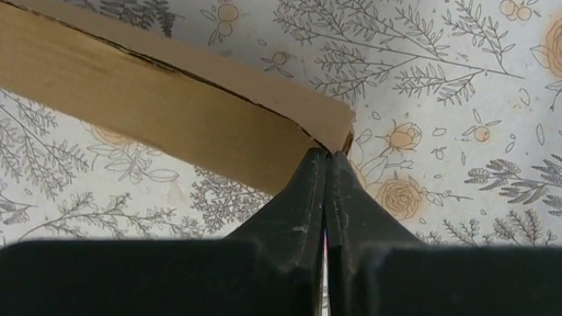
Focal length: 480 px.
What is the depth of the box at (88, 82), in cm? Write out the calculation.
Real size ≈ 3.9 cm
Edge pixels: (76, 117), (113, 20)
Apparent size = √((113 − 76)² + (117 − 20)²) = 104 px
Distance from the camera = focal length × real size ÷ apparent size = 480 × 3.9 ÷ 104 = 18.0 cm
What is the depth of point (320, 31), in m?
0.29
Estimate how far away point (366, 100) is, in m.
0.29
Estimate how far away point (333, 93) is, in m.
0.29
